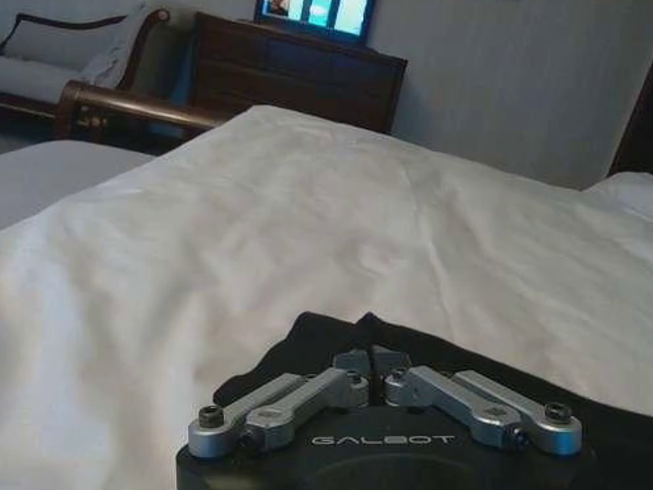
Give me the direct distance from the spot at pixel [61, 474] to the spot at pixel [483, 102].
[A] 3.47 m
[B] 6.76 m
A
Which is closest to the camera between the spot at pixel [61, 474] and the spot at pixel [483, 102]?
[A] the spot at pixel [61, 474]
[B] the spot at pixel [483, 102]
A
How far into the scene is the spot at pixel [52, 170], counting from the camera?
[A] 2.49 m
[B] 0.25 m
[C] 0.54 m
[D] 1.15 m
D
Determine whether the spot at pixel [91, 1] or the spot at pixel [152, 48] is closer to the camera.
[A] the spot at pixel [152, 48]
[B] the spot at pixel [91, 1]
A
